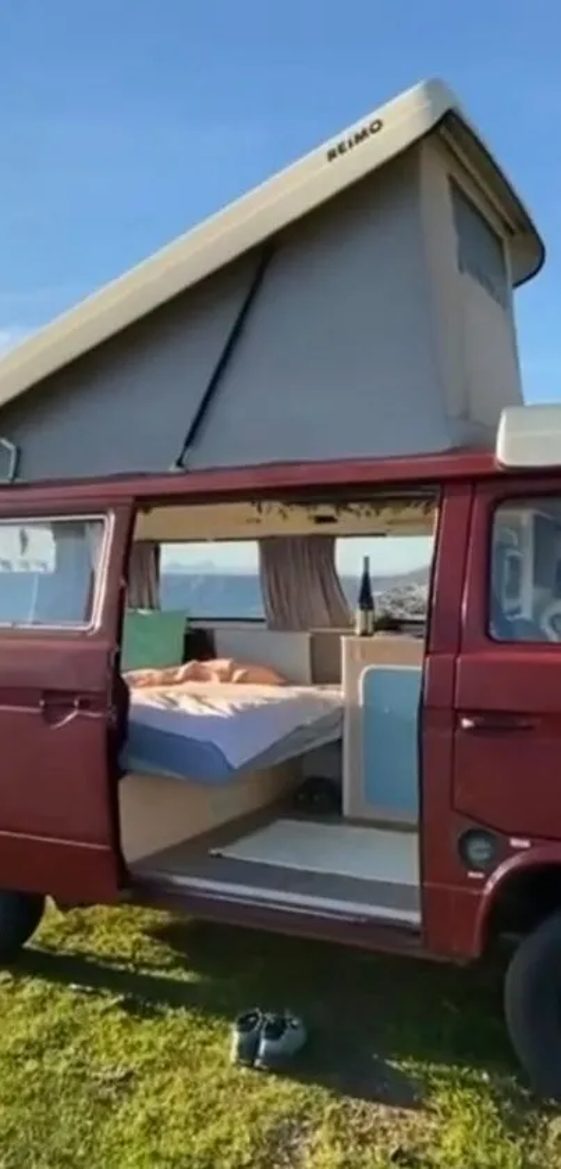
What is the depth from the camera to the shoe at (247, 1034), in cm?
358.6
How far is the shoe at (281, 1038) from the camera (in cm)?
356.1
